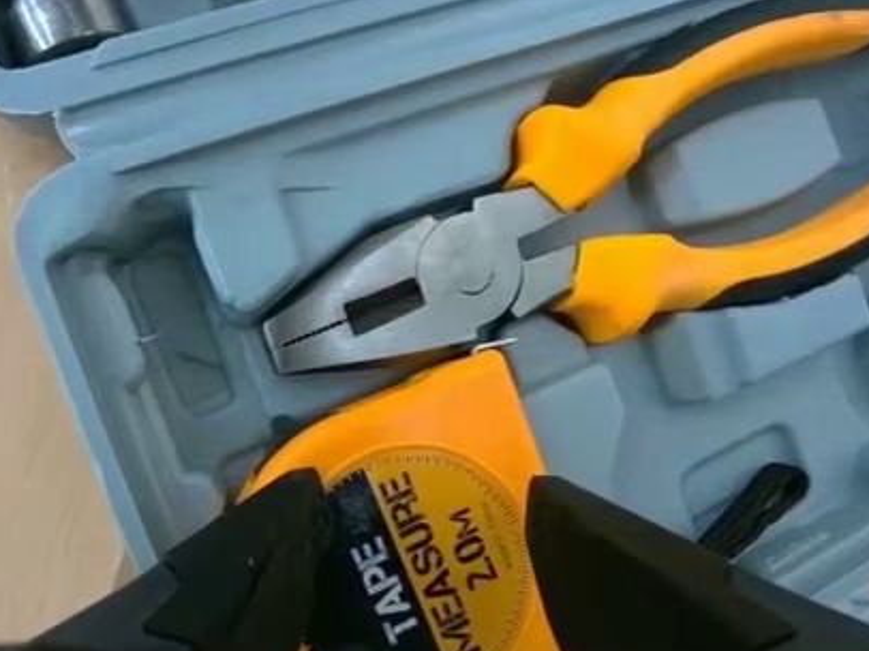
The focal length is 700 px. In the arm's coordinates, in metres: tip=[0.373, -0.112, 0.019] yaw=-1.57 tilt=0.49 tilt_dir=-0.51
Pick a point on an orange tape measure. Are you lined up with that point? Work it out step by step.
Orange tape measure: at (416, 559)
Where the gripper would land: (434, 504)
Gap right in the picture ≈ -0.005 m
Gap up in the picture ≈ -0.007 m
Picture right, in the arm's axes = (cos(yaw), sin(yaw)) = (cos(-1.57), sin(-1.57)) = (0.001, -1.000)
Picture up, in the arm's axes = (-sin(yaw), cos(yaw)) = (1.000, 0.001)
Move = gap right × picture right + gap up × picture up = -0.005 × (0.001, -1.000) + (-0.007) × (1.000, 0.001) = (-0.007, 0.005) m
Target = tip + move = (0.373, -0.112) + (-0.007, 0.005) = (0.366, -0.107) m
Length of the move = √((-0.007)² + 0.005²) = 0.009 m
Lined up (within 0.02 m)? 0.009 < 0.02, so yes
